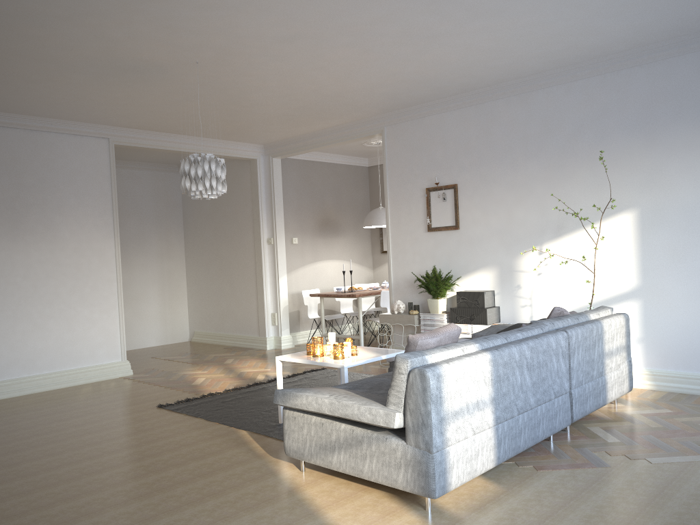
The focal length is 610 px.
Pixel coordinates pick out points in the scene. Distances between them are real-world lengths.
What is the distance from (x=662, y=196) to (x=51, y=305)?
5.87 m

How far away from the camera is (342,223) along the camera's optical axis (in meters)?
9.43

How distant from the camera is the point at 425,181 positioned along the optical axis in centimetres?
651

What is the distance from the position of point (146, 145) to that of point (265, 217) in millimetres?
1886

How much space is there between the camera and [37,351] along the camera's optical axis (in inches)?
244

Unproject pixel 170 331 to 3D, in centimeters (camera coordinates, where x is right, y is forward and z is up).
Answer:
(-280, 946, -93)

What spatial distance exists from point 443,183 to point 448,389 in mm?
3832

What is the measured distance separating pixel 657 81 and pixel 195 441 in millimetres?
4516

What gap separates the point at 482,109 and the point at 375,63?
4.98ft

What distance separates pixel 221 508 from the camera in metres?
3.02

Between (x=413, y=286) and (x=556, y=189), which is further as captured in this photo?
(x=413, y=286)

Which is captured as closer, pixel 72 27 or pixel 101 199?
pixel 72 27

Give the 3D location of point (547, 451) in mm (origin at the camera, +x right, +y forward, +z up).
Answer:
(1177, 3617, -1071)

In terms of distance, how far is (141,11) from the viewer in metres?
3.73

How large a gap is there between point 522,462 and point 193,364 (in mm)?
4920

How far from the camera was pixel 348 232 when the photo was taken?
9541 mm

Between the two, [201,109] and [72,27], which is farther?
[201,109]

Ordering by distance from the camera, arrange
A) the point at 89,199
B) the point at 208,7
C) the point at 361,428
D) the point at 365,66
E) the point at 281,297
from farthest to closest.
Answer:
1. the point at 281,297
2. the point at 89,199
3. the point at 365,66
4. the point at 208,7
5. the point at 361,428

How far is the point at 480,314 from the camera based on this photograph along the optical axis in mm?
5837

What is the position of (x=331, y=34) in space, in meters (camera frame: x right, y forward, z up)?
(-0.13, 4.26, 1.67)

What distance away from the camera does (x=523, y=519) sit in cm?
274

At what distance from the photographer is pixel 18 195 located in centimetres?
609

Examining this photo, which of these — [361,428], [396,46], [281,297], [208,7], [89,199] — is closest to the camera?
[361,428]
